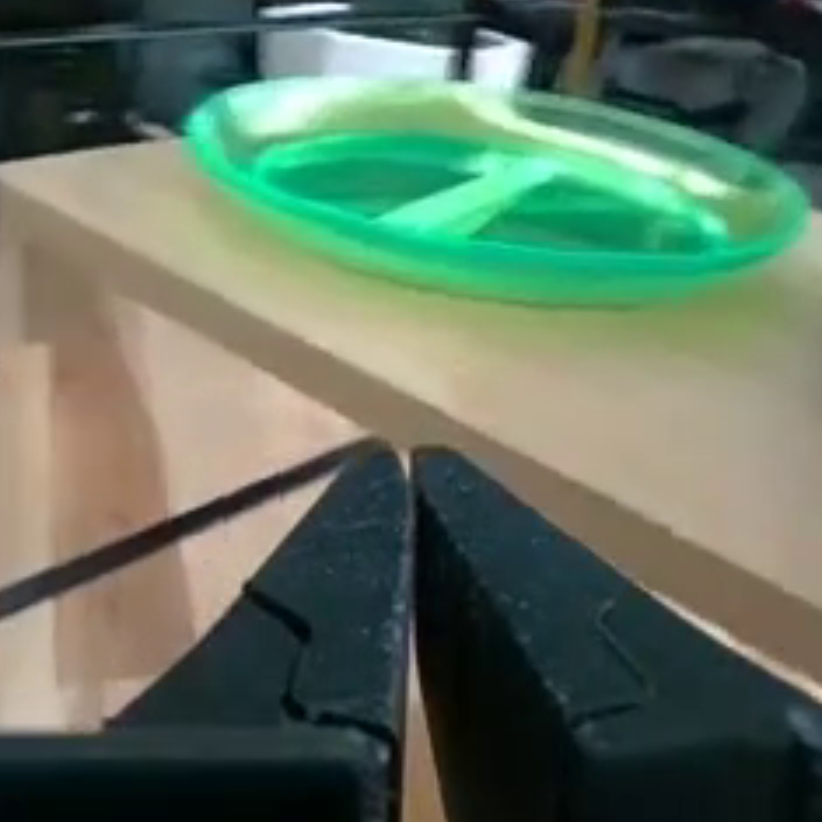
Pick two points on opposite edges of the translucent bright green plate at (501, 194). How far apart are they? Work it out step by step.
Real size ~ 14.0 cm
Opposite edges: (194, 154), (797, 232)
Apparent size = sqrt((797 - 194)**2 + (232 - 154)**2) = 608 px
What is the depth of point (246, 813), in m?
0.036
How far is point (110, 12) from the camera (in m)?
0.716
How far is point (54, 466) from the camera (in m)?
0.442
